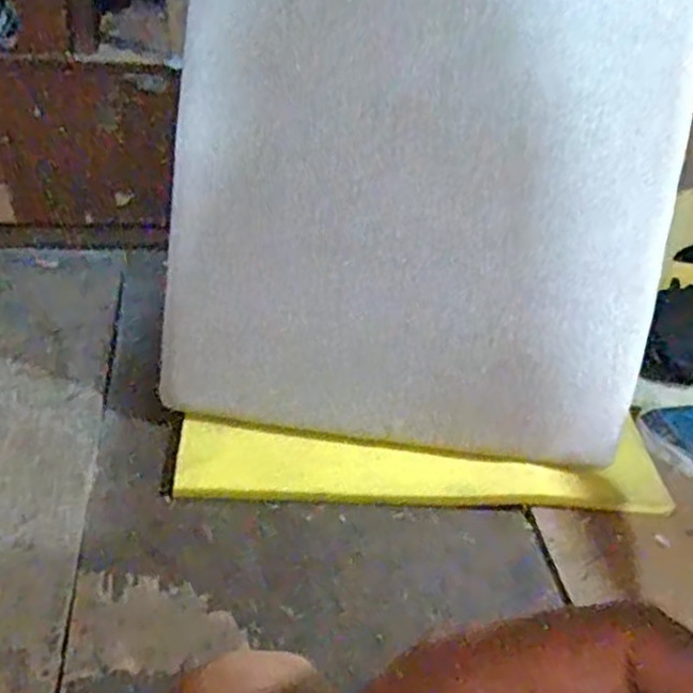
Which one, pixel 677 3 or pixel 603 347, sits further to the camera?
pixel 603 347

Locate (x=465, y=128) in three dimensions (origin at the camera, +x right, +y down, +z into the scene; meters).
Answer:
(0.164, -0.300, 1.123)

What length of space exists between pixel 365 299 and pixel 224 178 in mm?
276

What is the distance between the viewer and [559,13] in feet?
3.549

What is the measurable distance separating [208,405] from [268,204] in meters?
0.325

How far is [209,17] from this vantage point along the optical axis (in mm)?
1095

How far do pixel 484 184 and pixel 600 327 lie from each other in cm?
26.7

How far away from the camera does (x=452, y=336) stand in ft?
3.891

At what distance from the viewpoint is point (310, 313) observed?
3.927ft

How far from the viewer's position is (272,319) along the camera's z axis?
3.936ft

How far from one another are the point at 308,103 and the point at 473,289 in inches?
14.04

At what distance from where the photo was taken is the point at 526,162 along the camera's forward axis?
1125 millimetres

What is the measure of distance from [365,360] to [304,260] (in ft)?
0.590

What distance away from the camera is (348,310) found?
1.198 metres

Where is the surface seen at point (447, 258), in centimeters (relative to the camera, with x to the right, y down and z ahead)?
(14.7, -12.8, 116.9)

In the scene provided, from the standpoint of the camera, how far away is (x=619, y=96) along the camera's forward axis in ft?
3.568

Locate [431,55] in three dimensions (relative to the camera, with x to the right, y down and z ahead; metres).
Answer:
(0.113, -0.391, 1.099)

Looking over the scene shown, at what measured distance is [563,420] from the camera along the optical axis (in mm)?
1189

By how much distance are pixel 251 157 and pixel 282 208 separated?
0.084m

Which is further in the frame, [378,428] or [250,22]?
[378,428]

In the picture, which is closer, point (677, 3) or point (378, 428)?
point (677, 3)
